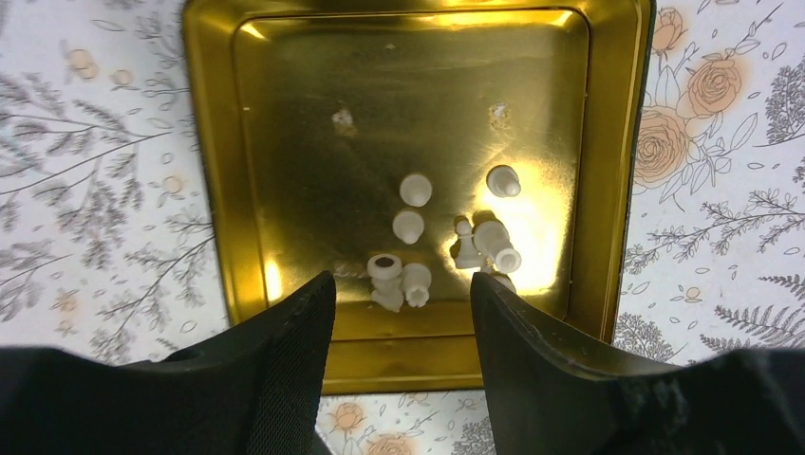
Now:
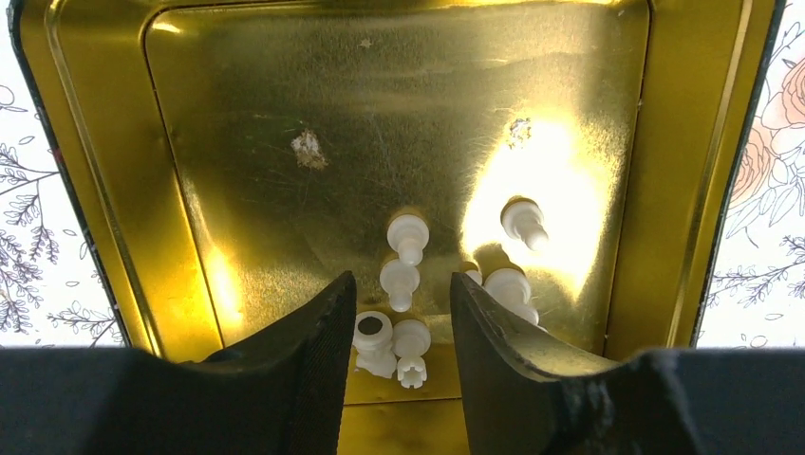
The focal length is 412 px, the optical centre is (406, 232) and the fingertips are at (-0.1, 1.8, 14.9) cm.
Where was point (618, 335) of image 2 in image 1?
[578, 282]
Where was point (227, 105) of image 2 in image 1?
[287, 88]
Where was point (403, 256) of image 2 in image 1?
[412, 206]
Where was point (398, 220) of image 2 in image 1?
[409, 177]
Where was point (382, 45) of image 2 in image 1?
[401, 48]
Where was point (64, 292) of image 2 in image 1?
[141, 234]
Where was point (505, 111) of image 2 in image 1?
[489, 98]
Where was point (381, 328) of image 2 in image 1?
[393, 264]
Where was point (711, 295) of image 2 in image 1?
[651, 251]
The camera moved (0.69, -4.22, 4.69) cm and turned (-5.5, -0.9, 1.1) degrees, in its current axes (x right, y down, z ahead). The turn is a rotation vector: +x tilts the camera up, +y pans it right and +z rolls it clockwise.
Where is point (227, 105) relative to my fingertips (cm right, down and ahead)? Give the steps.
In image 1: (287, 88)
Lens distortion: small
Corrected for the turn = (287, 88) rotated by (5.5, 0.9, -1.1) degrees = (286, 45)
Disparity in y = 45 − 105 = -60 px
Pixels from centre = 45 − 232 = -187 px
Depth = (focal length × move down − pixels from centre × move ahead) / disparity = (412 × (-4.22) − (-187) × 4.69) / (-60) = (-1738.64 − (-877.03)) / (-60) = -861.61 / (-60) = 14.4 cm
Right of the camera = (x − centre x) × depth / focal length = (227 − 406) × 14.4 / 412 = -6.3 cm
Down from the camera = (y − centre y) × depth / focal length = (105 − 232) × 14.4 / 412 = -4.4 cm
From the fingertips = (right, down, depth) − fingertips = (-6.3, -4.4, 14.4) − (-0.1, 1.8, 14.9) = (-6.2, -6.2, -0.5) cm
Would closing now pinch that exact spot? no
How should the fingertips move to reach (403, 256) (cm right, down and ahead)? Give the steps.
In image 1: (412, 206)
Lens distortion: small
Corrected for the turn = (412, 206) rotated by (5.5, 0.9, -1.1) degrees = (418, 166)
Disparity in y = 166 − 256 = -90 px
Pixels from centre = 166 − 232 = -66 px
Depth = (focal length × move down − pixels from centre × move ahead) / disparity = (412 × (-4.22) − (-66) × 4.69) / (-90) = (-1738.64 − (-309.54)) / (-90) = -1429.1 / (-90) = 15.9 cm
Right of the camera = (x − centre x) × depth / focal length = (403 − 406) × 15.9 / 412 = -0.1 cm
Down from the camera = (y − centre y) × depth / focal length = (256 − 232) × 15.9 / 412 = 0.9 cm
From the fingertips = (right, down, depth) − fingertips = (-0.1, 0.9, 15.9) − (-0.1, 1.8, 14.9) = (0.0, -0.9, 1.0) cm
Would closing now pinch that exact spot? maybe
